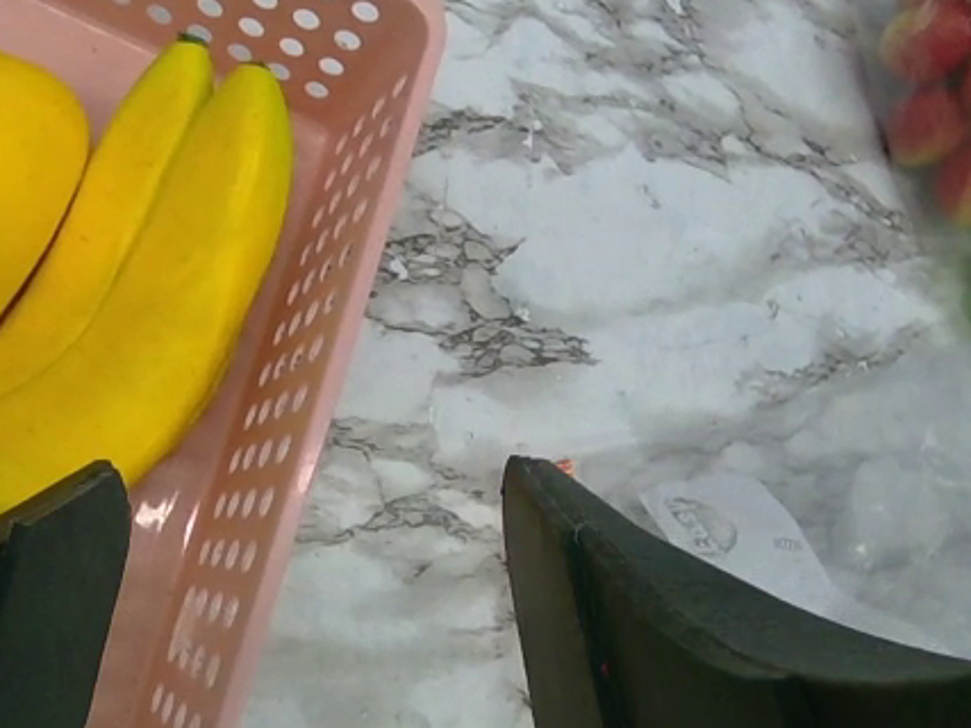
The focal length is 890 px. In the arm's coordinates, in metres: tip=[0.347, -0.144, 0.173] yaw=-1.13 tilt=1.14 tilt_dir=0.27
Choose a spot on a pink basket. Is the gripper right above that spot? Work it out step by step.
Pink basket: pixel (371, 37)
Where the gripper would land: (165, 527)
Error right in the picture: about 0.048 m
Error up in the picture: about 0.150 m
Picture right, in the arm's axes = (cos(yaw), sin(yaw)) = (cos(-1.13), sin(-1.13)) = (0.427, -0.904)
Picture up, in the arm's axes = (-sin(yaw), cos(yaw)) = (0.904, 0.427)
Move = error right * picture right + error up * picture up = 0.048 * (0.427, -0.904) + 0.150 * (0.904, 0.427) = (0.156, 0.021) m
Target = tip + move = (0.347, -0.144) + (0.156, 0.021) = (0.503, -0.123) m
Distance to move = sqrt(0.156^2 + 0.021^2) = 0.157 m
Lined up (within 0.02 m)? 0.157 >= 0.02, so no
